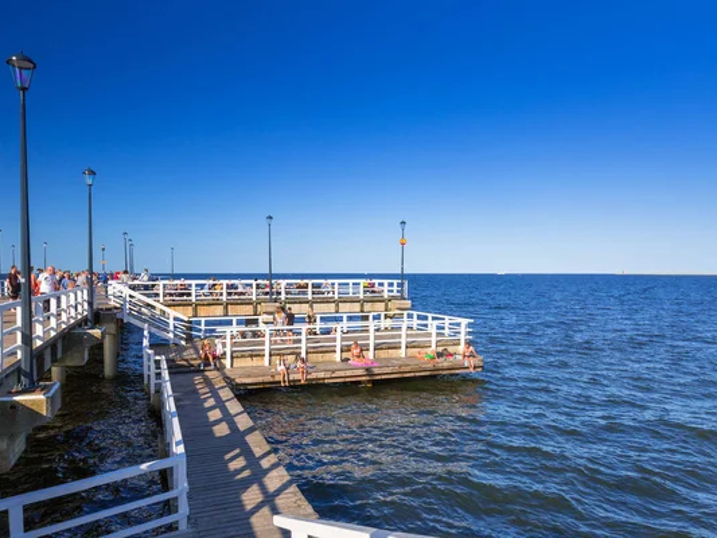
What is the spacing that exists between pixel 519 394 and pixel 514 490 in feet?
29.0

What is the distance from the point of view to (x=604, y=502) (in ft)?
35.2

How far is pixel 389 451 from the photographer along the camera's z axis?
42.6 ft

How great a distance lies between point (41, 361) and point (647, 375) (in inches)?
970

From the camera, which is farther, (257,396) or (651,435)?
(257,396)

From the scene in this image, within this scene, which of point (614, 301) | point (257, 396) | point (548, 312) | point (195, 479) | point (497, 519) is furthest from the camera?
point (614, 301)

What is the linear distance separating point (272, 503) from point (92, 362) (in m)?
21.5

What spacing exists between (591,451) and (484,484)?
419 centimetres

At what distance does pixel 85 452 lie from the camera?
1248 cm

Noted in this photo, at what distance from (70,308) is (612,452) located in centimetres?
1762

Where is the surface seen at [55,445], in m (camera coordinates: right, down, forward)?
(-8.15, 4.77, 12.94)

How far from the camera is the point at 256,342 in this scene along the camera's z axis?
64.0 feet

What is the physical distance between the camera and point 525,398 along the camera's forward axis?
18.9 m

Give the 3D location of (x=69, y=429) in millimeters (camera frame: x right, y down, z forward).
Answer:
(-8508, 4733, 14140)

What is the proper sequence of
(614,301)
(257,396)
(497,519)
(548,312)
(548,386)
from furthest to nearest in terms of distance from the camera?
(614,301) > (548,312) > (548,386) > (257,396) > (497,519)

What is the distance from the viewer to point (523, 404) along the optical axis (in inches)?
712

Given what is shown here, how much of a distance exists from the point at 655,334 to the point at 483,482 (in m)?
34.3

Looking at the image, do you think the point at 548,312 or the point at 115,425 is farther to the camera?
the point at 548,312

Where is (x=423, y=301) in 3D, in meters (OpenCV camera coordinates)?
(10.44, 5.39, 79.36)

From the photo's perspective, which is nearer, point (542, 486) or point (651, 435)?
point (542, 486)

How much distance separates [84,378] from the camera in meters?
20.8

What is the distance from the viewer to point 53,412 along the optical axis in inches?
301

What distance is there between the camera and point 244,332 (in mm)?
21209
